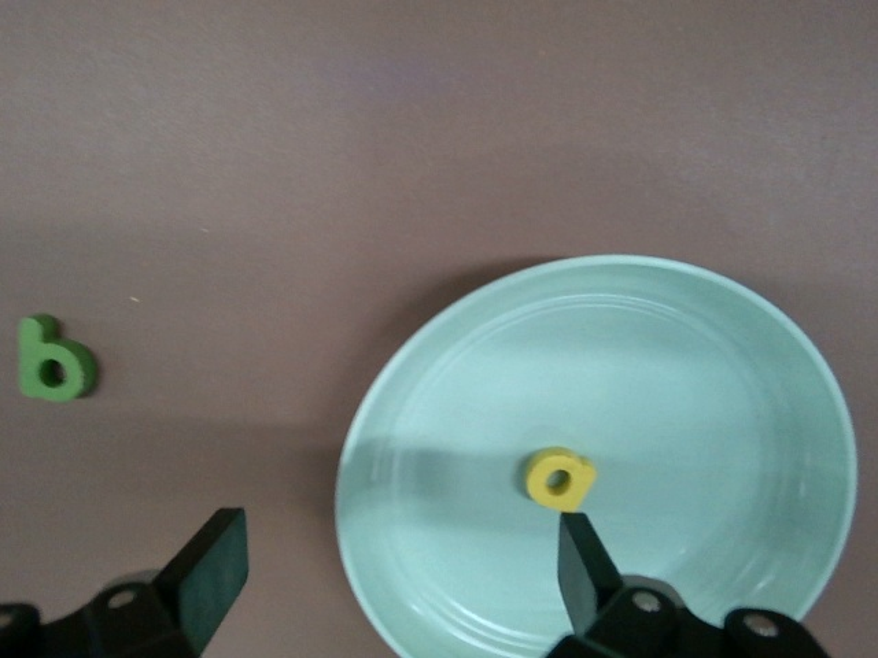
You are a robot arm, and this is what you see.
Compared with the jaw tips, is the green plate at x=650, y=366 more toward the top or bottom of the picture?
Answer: top
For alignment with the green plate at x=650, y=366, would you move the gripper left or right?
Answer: right
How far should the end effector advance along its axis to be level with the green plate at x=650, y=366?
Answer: 2.0in
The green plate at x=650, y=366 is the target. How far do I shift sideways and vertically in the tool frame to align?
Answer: right by 3.7in / up by 1.6in
